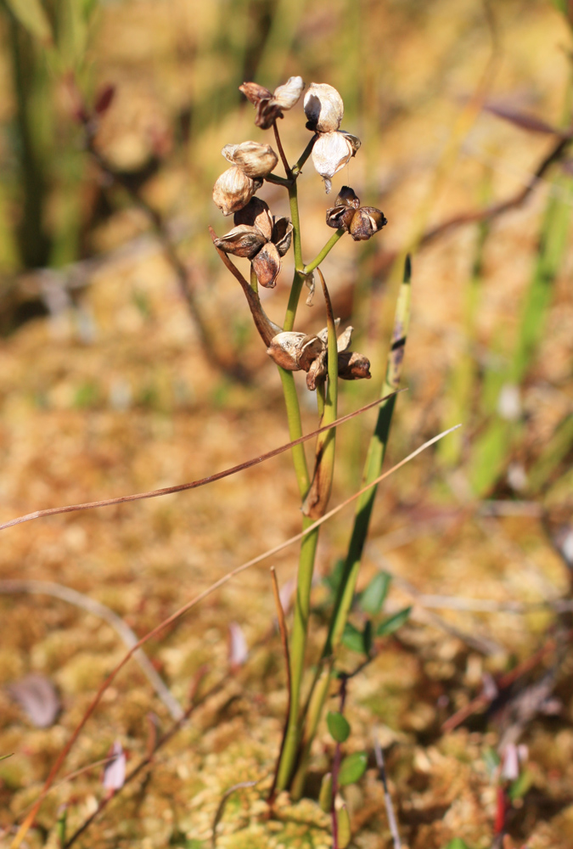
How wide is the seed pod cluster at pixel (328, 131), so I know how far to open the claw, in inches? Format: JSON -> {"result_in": 0.3}
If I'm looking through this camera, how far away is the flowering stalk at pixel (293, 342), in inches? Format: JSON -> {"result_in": 4.2}
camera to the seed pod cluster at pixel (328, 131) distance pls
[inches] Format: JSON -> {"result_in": 4.0}
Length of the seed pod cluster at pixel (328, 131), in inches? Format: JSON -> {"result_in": 0.6}
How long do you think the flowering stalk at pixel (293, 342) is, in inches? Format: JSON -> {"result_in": 4.4}
